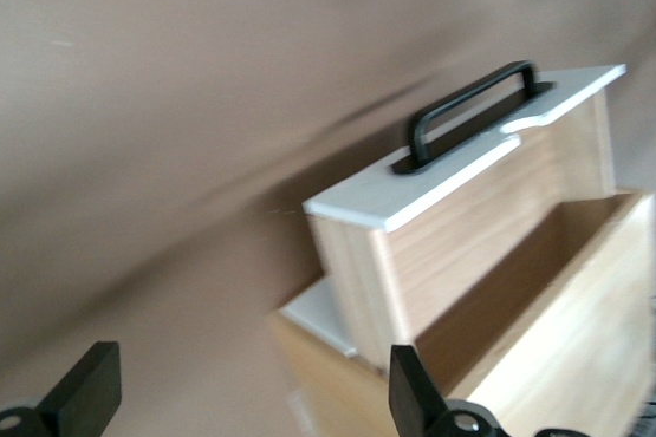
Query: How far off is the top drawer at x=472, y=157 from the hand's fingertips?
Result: 21.6 cm away.
